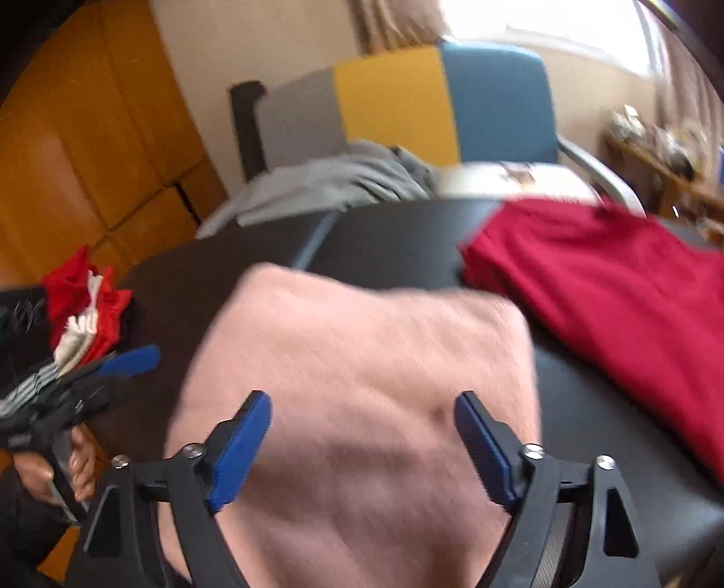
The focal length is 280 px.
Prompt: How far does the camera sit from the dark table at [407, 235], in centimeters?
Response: 38.1 cm.

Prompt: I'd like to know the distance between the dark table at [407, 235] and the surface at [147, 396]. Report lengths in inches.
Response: 17.0 in.

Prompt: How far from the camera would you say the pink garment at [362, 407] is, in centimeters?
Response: 15.6 cm.

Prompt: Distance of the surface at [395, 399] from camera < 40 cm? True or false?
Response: True.

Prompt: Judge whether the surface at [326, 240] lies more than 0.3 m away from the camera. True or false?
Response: True.

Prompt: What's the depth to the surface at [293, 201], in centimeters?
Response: 77.0 cm.

